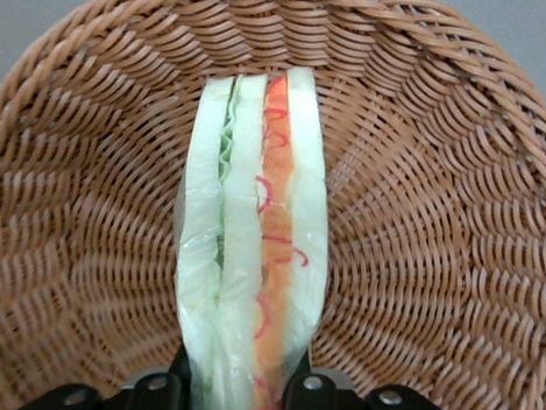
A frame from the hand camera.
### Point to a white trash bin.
White trash bin not found.

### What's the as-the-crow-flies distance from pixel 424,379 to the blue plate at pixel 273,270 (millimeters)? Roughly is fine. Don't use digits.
Blue plate not visible.

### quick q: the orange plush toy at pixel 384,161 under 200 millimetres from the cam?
Not in view.

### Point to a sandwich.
250,269

